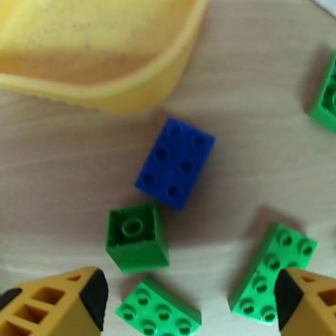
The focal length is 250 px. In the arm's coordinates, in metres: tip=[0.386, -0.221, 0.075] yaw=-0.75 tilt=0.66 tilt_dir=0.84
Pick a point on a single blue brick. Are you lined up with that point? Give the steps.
Single blue brick: at (176, 162)
Where the gripper would land if lowered straight down: (194, 252)
Gap right in the picture: about -0.010 m
Gap up in the picture: about 0.055 m
Picture right, in the arm's axes = (cos(yaw), sin(yaw)) = (cos(-0.75), sin(-0.75)) = (0.732, -0.682)
Picture up, in the arm's axes = (-sin(yaw), cos(yaw)) = (0.682, 0.732)
Move = gap right * picture right + gap up * picture up = -0.010 * (0.732, -0.682) + 0.055 * (0.682, 0.732) = (0.030, 0.047) m
Target = tip + move = (0.386, -0.221) + (0.030, 0.047) = (0.416, -0.174) m
Length of the move = sqrt(0.030^2 + 0.047^2) = 0.056 m
Lined up (within 0.02 m)? 0.056 >= 0.02, so no
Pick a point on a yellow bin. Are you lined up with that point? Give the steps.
Yellow bin: at (97, 92)
Where the gripper would land if lowered straight down: (194, 252)
Gap right in the picture: about -0.043 m
Gap up in the picture: about 0.080 m
Picture right, in the arm's axes = (cos(yaw), sin(yaw)) = (cos(-0.75), sin(-0.75)) = (0.732, -0.682)
Picture up, in the arm's axes = (-sin(yaw), cos(yaw)) = (0.682, 0.732)
Move = gap right * picture right + gap up * picture up = -0.043 * (0.732, -0.682) + 0.080 * (0.682, 0.732) = (0.023, 0.088) m
Target = tip + move = (0.386, -0.221) + (0.023, 0.088) = (0.409, -0.133) m
Length of the move = sqrt(0.023^2 + 0.088^2) = 0.091 m
Lined up (within 0.02 m)? 0.091 >= 0.02, so no
